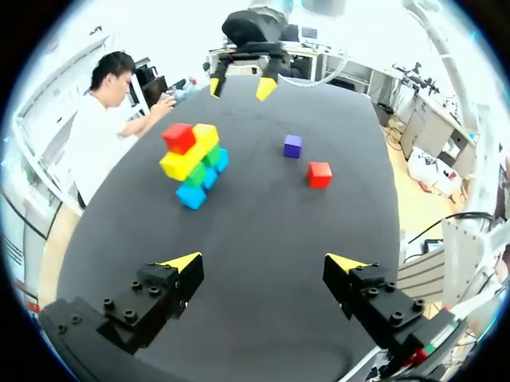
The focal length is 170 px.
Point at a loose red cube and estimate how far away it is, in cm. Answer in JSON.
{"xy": [319, 174], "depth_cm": 24.3}
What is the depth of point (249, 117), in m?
0.399
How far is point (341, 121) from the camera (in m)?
0.386
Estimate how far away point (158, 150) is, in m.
0.347
